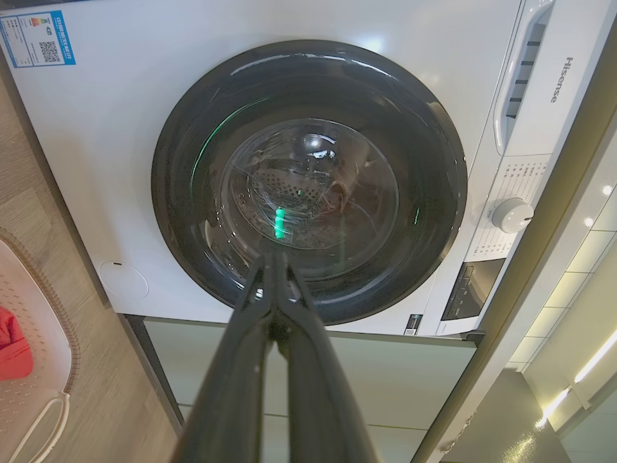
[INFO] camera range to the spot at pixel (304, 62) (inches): 14.5
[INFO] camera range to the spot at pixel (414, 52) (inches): 15.1
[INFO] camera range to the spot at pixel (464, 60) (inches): 15.2
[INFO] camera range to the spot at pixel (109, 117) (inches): 17.7
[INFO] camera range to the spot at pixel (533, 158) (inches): 17.8
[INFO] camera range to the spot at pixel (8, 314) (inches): 15.5
